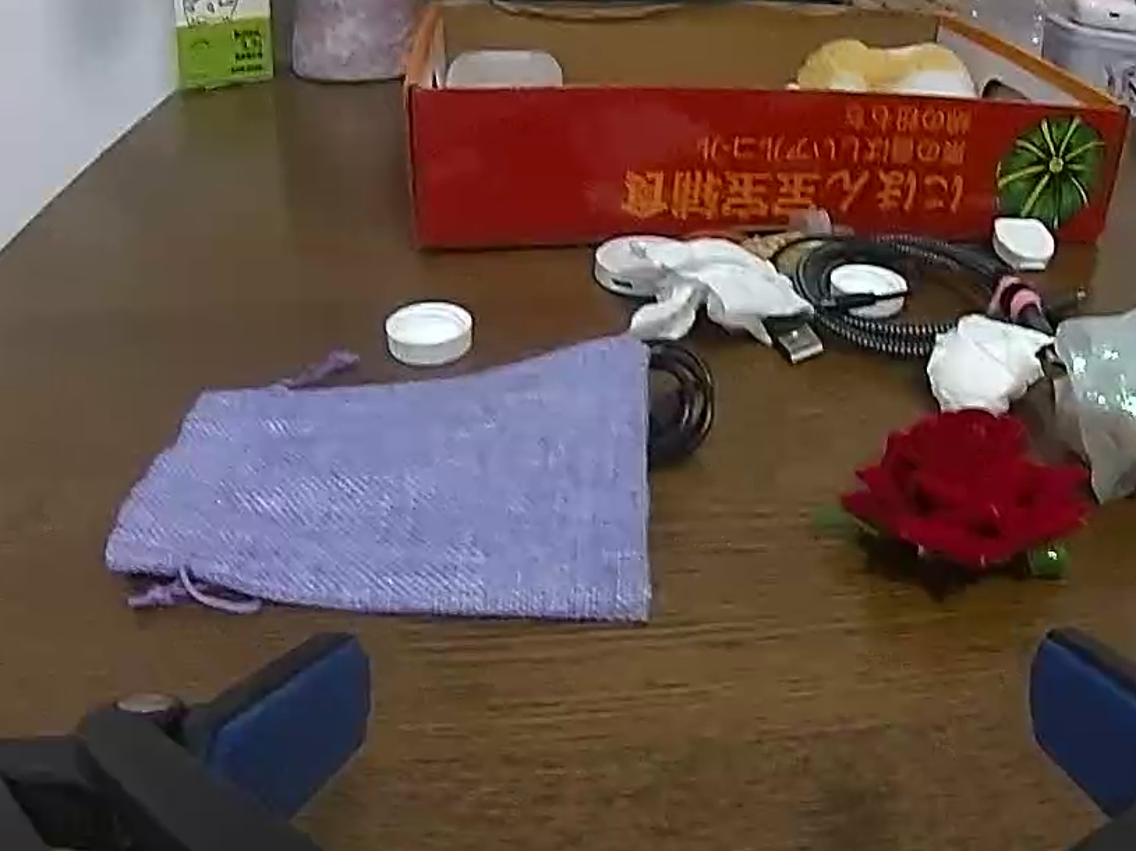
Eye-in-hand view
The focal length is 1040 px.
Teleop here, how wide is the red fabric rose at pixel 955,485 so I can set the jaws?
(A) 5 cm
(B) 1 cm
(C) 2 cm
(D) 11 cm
A
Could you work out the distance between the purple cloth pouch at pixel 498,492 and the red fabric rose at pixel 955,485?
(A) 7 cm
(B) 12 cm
B
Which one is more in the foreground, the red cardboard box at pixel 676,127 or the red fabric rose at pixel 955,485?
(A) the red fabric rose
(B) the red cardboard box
A
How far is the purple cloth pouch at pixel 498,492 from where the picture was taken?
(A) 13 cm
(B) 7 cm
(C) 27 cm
C
